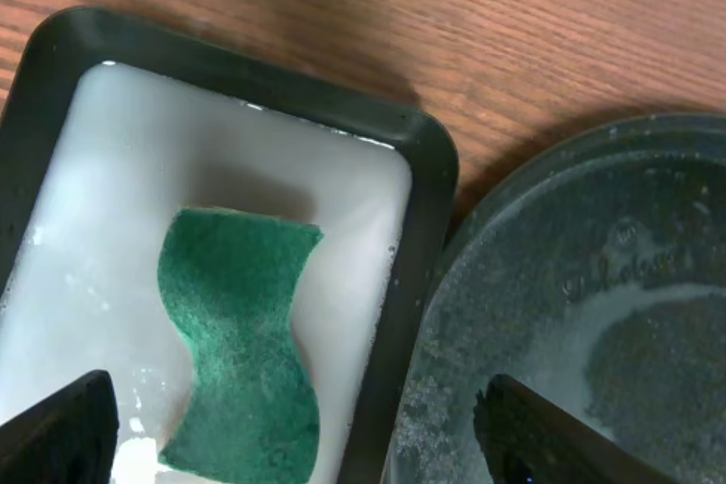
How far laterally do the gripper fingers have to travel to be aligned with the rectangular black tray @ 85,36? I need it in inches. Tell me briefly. 3.6 inches to the left.
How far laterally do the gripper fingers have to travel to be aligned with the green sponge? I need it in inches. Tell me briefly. 0.9 inches to the left.
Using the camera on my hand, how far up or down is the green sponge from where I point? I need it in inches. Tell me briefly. A correction of 3.8 inches down.
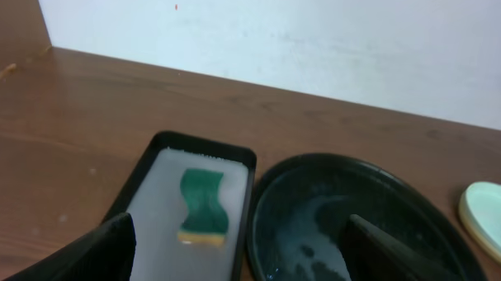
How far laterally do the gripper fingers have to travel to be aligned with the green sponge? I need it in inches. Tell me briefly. 1.8 inches to the left.
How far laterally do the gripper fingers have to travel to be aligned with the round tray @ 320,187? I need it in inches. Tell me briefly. 5.9 inches to the right.
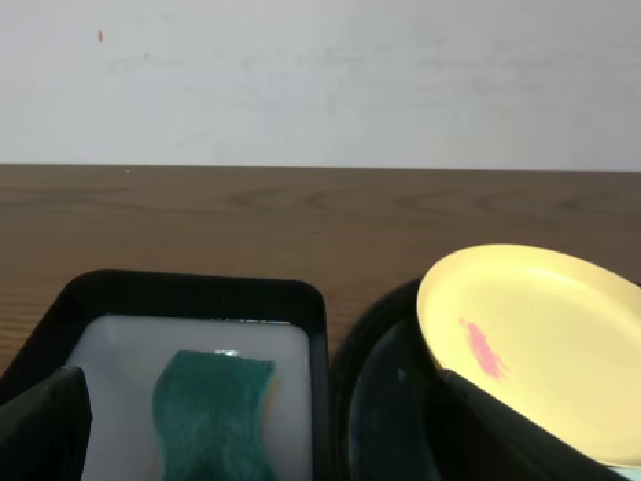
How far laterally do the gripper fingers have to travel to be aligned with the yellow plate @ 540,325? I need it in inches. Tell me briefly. 8.3 inches to the right.
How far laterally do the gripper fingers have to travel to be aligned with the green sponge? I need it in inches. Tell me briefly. 1.1 inches to the left.
